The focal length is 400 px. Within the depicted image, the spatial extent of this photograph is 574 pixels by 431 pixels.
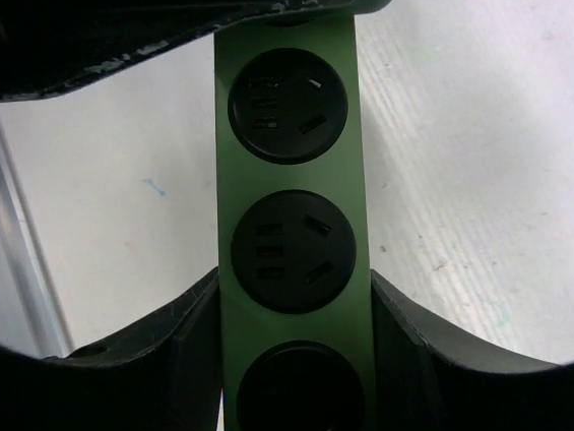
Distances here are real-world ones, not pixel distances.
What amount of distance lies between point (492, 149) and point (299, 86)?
0.422 ft

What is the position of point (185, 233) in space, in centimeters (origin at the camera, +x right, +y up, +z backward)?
(-5.7, -1.0, -22.6)

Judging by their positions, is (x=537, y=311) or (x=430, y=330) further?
(x=537, y=311)

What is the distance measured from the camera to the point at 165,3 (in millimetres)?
77

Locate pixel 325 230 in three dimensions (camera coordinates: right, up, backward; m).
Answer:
(0.011, -0.004, -0.116)

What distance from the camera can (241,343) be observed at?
0.376 ft

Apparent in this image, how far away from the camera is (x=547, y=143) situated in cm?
19.5

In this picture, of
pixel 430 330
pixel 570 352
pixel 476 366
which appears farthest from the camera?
pixel 570 352

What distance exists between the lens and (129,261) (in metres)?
0.231

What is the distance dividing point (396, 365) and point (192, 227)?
0.153 meters

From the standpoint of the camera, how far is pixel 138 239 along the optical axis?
23.1 cm

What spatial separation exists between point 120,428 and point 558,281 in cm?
20.5

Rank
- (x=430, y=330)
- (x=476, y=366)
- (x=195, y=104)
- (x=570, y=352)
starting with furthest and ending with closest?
(x=195, y=104) → (x=570, y=352) → (x=430, y=330) → (x=476, y=366)

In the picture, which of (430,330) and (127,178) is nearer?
(430,330)

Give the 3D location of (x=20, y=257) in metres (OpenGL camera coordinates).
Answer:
(-0.161, -0.026, -0.243)

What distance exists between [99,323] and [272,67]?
0.187m

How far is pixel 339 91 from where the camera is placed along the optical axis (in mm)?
119

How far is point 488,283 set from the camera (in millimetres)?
195

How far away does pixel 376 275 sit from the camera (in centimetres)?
13.3

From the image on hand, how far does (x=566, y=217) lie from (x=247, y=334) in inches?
6.71

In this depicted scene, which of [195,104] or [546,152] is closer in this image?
[546,152]

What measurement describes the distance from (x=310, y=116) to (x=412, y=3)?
14.0 cm

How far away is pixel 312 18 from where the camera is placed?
0.396 ft
